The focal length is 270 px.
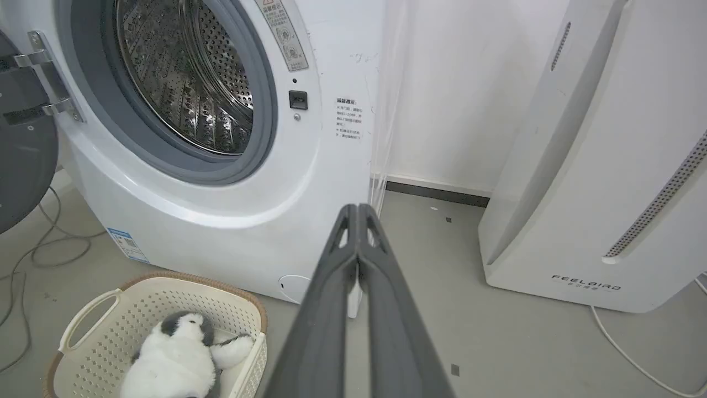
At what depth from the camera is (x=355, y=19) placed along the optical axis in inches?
9.97

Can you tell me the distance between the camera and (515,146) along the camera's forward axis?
617 mm

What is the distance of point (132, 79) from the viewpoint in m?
0.483

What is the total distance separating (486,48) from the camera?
0.680 metres

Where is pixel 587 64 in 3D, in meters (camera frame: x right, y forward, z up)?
(0.346, 0.384, 0.194)

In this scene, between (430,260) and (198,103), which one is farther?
(430,260)

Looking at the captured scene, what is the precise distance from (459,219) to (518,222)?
0.315m

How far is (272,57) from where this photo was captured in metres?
0.312

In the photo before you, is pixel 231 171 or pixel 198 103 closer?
pixel 231 171

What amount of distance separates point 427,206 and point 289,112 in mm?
696

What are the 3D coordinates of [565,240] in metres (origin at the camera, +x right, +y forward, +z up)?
(0.414, 0.519, -0.085)

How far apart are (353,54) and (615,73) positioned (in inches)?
14.38

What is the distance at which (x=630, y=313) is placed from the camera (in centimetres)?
62.0

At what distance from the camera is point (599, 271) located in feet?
1.788

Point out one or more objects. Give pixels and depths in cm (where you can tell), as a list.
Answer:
- cream perforated basket (88, 321)
- white cable (623, 354)
- black-and-white plush toy (170, 359): 41.8 cm

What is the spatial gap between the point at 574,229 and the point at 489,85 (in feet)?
1.405

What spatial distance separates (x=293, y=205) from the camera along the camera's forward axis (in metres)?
0.415

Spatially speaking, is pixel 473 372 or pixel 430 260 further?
pixel 430 260
